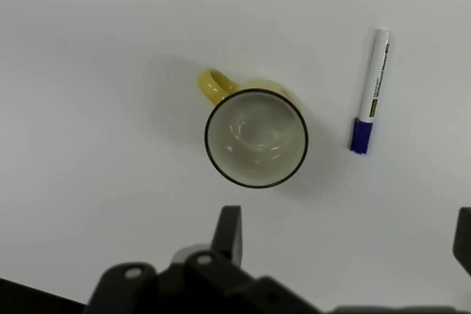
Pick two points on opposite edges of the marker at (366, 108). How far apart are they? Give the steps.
Physical size: about 13.1 cm
Opposite edges: (357, 153), (384, 29)
Apparent size = sqrt((384 - 357)^2 + (153 - 29)^2) = 127 px
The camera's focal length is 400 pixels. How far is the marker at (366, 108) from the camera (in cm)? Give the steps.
Depth = focal length * physical size / apparent size = 400 * 13.1 / 127 = 41.3 cm
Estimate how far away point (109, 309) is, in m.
0.09
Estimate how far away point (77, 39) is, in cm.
42.4
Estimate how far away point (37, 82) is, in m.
0.45
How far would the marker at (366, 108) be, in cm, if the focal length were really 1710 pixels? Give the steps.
Depth = focal length * physical size / apparent size = 1710 * 13.1 / 127 = 176.4 cm
